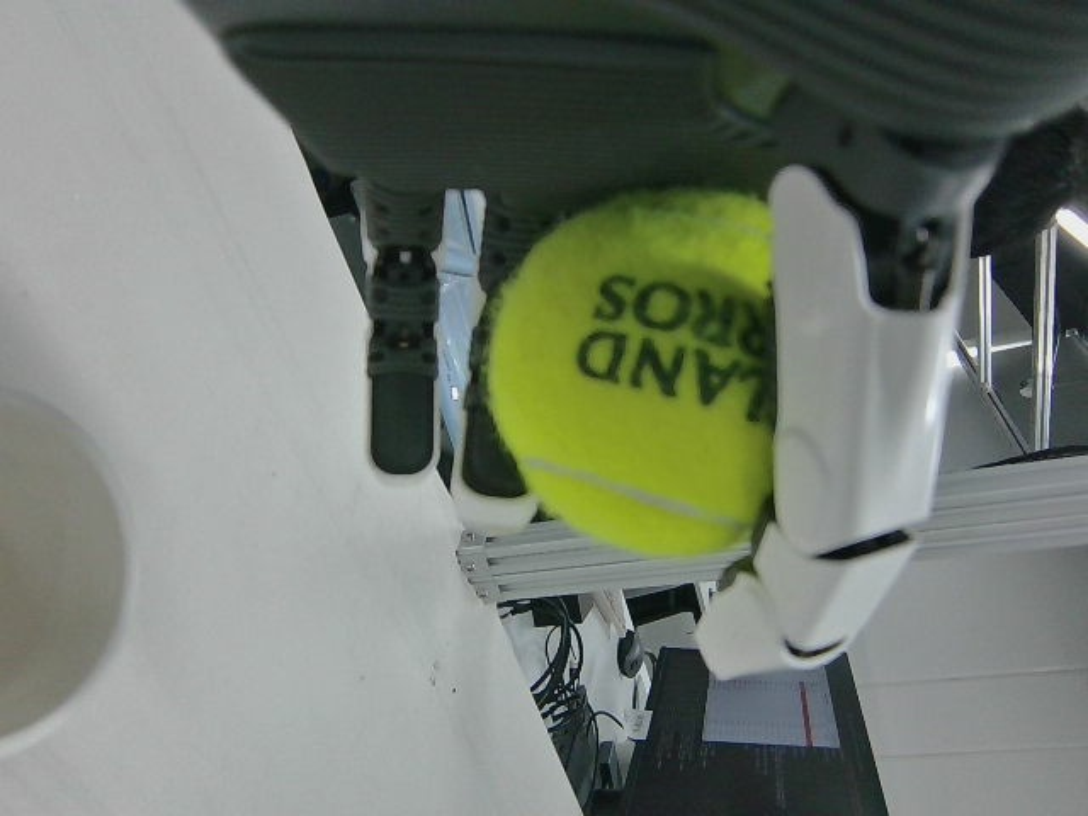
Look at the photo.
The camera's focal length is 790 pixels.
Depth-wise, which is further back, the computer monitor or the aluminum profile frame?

The computer monitor

